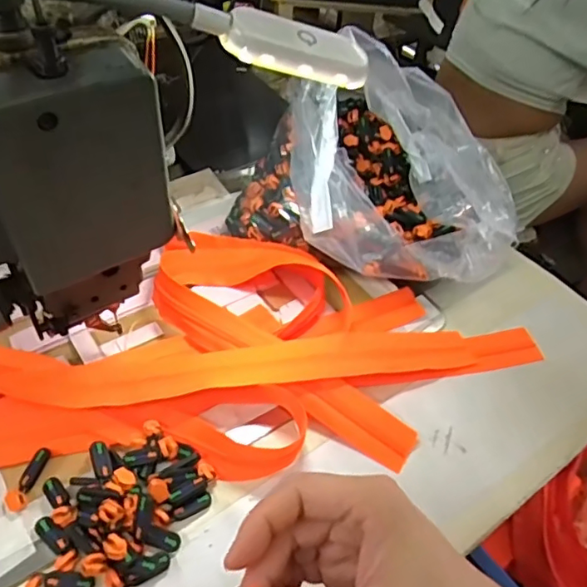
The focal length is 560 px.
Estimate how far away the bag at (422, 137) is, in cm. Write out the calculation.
Edge pixels: (277, 125), (516, 240)
Real span: about 20.6 cm
Span in pixels = sqrt((516 - 277)^2 + (240 - 125)^2) = 265 px
Distance = focal length * real span / span in pixels = 560 * 20.6 / 265 = 43.5 cm
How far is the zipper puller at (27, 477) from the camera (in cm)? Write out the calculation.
Edge pixels: (42, 448), (10, 512)
Real span: about 4.4 cm
Span in pixels = sqrt((42 - 10)^2 + (512 - 448)^2) = 72 px
Distance = focal length * real span / span in pixels = 560 * 4.4 / 72 = 34.2 cm
